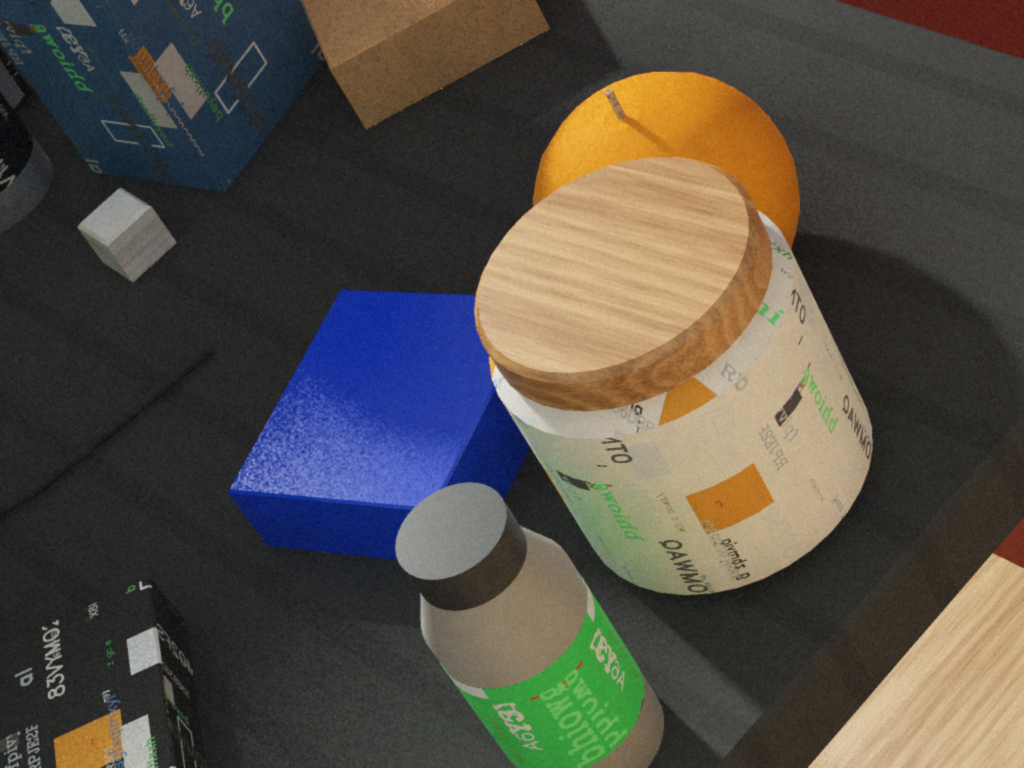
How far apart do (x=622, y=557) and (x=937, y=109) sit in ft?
0.638

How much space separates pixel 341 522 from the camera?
779 mm

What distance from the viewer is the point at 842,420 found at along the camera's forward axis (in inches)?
27.95

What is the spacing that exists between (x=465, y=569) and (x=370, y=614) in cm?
14.2

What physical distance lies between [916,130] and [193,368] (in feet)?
0.826

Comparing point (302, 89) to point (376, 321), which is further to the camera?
point (302, 89)

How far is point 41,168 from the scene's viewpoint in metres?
0.988

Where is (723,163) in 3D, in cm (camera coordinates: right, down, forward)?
(6.0, -6.3, 74.9)

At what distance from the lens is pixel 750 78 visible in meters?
0.867

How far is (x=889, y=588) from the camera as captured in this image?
0.707m

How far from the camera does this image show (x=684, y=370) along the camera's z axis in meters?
0.665

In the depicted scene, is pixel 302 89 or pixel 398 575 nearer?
pixel 398 575

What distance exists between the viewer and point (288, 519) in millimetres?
791

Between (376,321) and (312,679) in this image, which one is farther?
(376,321)

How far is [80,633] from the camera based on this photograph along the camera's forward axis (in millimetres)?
784

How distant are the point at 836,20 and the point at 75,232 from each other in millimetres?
291

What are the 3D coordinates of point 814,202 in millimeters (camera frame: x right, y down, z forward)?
(94, -56, 814)
